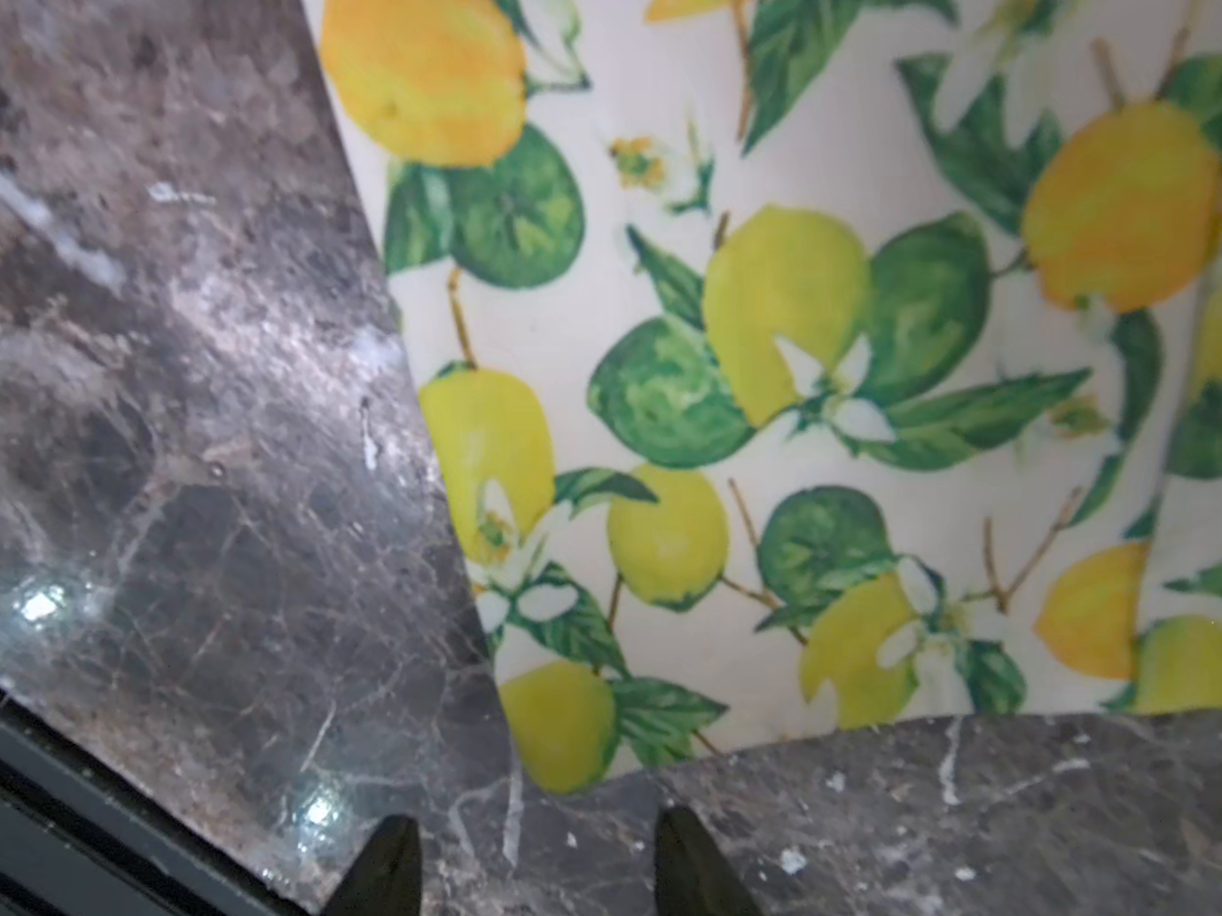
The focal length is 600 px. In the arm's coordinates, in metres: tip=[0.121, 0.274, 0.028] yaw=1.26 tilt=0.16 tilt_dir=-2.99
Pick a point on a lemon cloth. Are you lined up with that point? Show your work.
Lemon cloth: pixel (890, 289)
Spot straight below the gripper: (543, 802)
Offset right in the picture ≈ 0.046 m
Offset up in the picture ≈ 0.079 m
Picture right, in the arm's axes = (cos(yaw), sin(yaw)) = (cos(1.26), sin(1.26)) = (0.306, 0.952)
Picture up, in the arm's axes = (-sin(yaw), cos(yaw)) = (-0.952, 0.306)
Move = offset right × picture right + offset up × picture up = 0.046 × (0.306, 0.952) + 0.079 × (-0.952, 0.306) = (-0.061, 0.068) m
Goal = tip + move = (0.121, 0.274) + (-0.061, 0.068) = (0.060, 0.342) m
Length of the move = √((-0.061)² + 0.068²) = 0.091 m
Lined up (within 0.02 m)? 0.091 ≥ 0.02, so no
